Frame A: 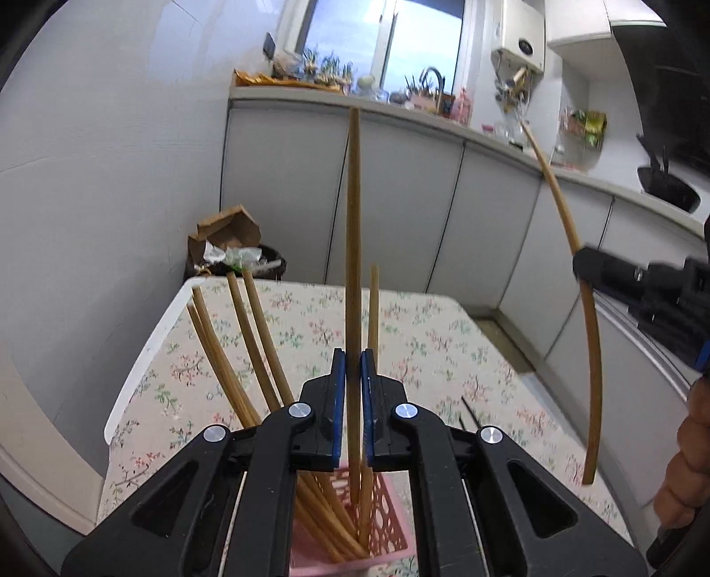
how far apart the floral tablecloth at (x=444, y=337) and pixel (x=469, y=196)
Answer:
66.1 cm
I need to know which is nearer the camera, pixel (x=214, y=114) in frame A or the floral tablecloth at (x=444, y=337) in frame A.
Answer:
the floral tablecloth at (x=444, y=337) in frame A
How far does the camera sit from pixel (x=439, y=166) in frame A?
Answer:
84.1 cm
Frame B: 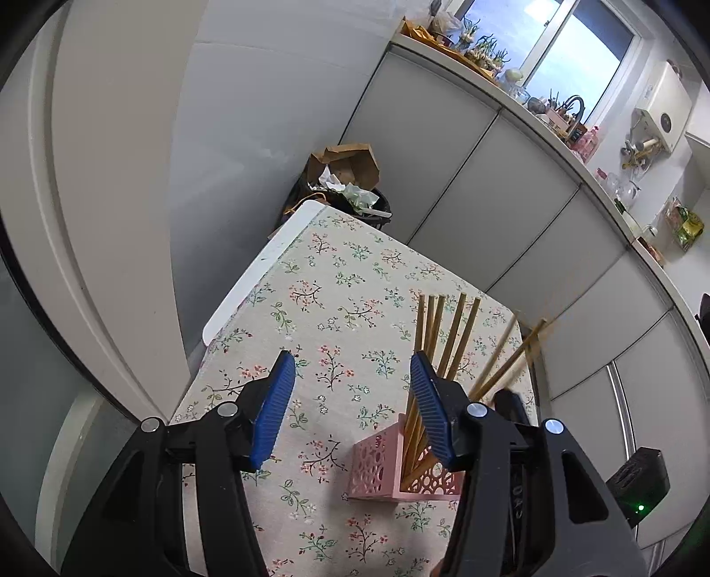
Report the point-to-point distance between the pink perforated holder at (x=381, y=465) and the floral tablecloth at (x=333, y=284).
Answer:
27.6 cm
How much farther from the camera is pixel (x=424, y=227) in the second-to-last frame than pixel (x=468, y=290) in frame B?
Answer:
35.9 cm
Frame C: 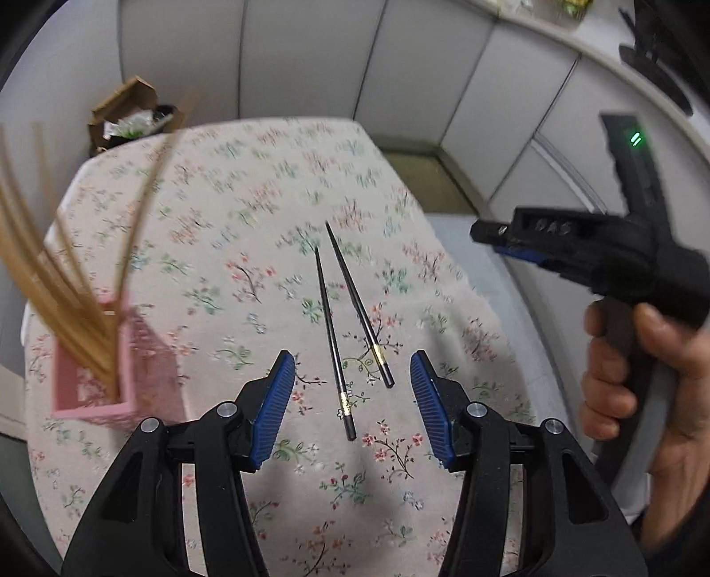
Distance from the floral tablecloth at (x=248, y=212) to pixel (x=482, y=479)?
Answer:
33.1 cm
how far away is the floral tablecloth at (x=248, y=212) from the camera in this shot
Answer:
30.3 cm
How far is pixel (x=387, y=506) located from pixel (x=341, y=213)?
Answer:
32.2 cm
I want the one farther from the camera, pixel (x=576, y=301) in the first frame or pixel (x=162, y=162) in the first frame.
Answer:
pixel (x=576, y=301) in the first frame
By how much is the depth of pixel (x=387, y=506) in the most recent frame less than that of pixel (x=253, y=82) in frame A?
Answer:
45.4 cm
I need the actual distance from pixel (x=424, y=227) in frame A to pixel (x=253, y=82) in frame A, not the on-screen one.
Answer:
77.8 cm
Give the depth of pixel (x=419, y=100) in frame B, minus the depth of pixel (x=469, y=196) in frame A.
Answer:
-21.3 cm
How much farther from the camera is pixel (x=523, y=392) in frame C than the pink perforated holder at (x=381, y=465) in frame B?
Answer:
4.8 cm
